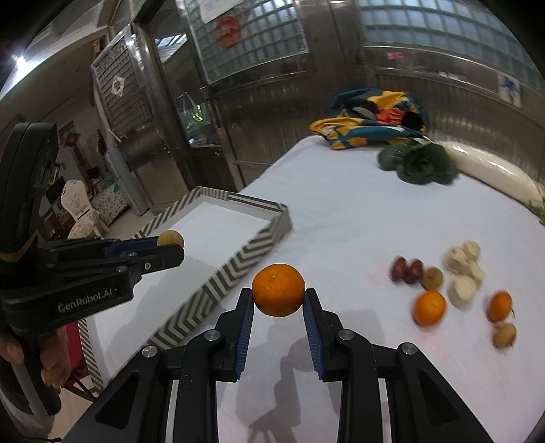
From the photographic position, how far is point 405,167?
319mm

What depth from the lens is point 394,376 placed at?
0.197 feet

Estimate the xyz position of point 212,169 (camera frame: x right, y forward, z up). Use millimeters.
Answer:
(-529, 1679, 624)

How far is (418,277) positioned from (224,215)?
0.997 ft

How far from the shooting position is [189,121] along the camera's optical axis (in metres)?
1.521

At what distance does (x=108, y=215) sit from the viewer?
8.095ft

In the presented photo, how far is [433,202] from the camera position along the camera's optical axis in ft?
0.859

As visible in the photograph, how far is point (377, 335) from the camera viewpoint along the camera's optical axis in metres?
0.160

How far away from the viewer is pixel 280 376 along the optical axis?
0.155 m

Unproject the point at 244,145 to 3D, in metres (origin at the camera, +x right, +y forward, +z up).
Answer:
(-0.159, 1.054, 0.525)

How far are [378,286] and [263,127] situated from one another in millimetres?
914

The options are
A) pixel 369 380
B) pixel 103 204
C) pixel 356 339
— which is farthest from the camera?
pixel 103 204

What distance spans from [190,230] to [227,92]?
882 millimetres

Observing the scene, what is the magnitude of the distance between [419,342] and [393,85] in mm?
656

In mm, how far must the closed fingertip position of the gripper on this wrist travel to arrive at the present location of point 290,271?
24

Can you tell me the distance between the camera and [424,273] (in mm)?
173

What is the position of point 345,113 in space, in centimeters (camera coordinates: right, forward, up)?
(21.6, 52.5, 38.9)

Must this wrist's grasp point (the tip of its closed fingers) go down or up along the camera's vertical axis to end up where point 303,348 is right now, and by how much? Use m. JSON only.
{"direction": "down", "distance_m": 0.059}

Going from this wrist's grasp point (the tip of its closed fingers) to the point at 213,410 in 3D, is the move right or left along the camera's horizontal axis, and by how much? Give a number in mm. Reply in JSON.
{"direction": "left", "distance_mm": 19}

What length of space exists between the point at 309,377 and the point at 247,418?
65mm

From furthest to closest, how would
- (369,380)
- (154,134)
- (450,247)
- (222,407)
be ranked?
(154,134) > (450,247) > (222,407) > (369,380)

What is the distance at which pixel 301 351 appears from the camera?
0.551ft

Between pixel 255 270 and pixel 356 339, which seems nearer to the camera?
pixel 356 339

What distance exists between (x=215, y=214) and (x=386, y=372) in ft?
1.161

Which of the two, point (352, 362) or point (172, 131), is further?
point (172, 131)

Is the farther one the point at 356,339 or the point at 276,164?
the point at 276,164

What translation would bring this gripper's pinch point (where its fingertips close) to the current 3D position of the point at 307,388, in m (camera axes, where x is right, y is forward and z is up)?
(0.027, 0.013, -0.084)
